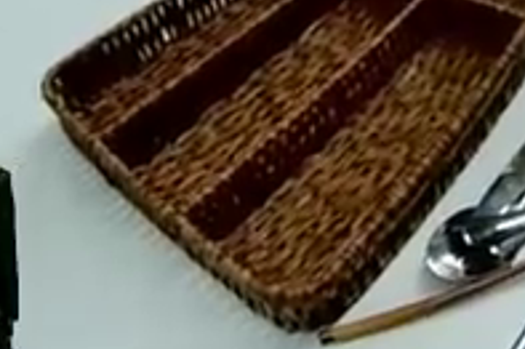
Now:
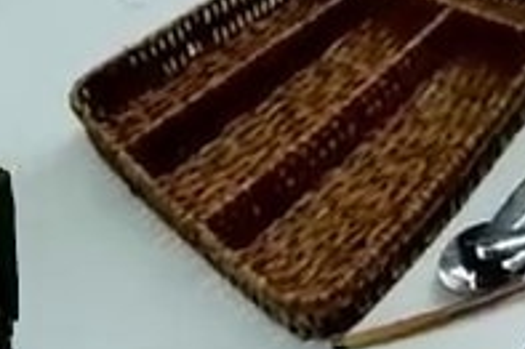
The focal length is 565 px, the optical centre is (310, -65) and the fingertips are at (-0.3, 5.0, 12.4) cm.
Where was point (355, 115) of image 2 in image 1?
[335, 100]
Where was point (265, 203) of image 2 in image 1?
[244, 192]
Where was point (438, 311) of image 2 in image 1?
[426, 301]
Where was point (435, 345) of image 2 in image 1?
[424, 334]
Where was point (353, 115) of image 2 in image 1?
[332, 100]
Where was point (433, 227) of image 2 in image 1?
[418, 213]
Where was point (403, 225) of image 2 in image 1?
[388, 212]
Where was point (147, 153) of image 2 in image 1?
[123, 142]
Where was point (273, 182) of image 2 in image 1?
[252, 170]
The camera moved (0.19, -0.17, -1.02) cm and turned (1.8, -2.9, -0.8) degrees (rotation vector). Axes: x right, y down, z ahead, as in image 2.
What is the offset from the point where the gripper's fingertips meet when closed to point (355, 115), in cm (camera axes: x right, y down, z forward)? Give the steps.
In image 1: (335, 100)
Lens distortion: small
Without the rotation = (335, 100) rotated by (-1.8, 2.9, 0.8) degrees = (362, 121)
Shift in x = 362 − 355 = 7 px, too small to triangulate
Depth by eye ≈ 35.9 cm
Right of the camera ≈ 3.0 cm
Down from the camera ≈ 11.9 cm
From the fingertips = (right, down, depth) − fingertips = (3.0, 11.9, 35.9) − (-0.3, 5.0, 12.4) = (3.3, 6.9, 23.5) cm
Between the fingers? no
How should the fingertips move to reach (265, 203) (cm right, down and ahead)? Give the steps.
In image 1: (244, 192)
Lens distortion: too large to triangulate
Depth by eye ≈ 30.8 cm
Right of the camera ≈ -2.7 cm
Down from the camera ≈ 16.0 cm
From the fingertips = (right, down, depth) − fingertips = (-2.7, 16.0, 30.8) − (-0.3, 5.0, 12.4) = (-2.4, 11.0, 18.4) cm
Between the fingers? no
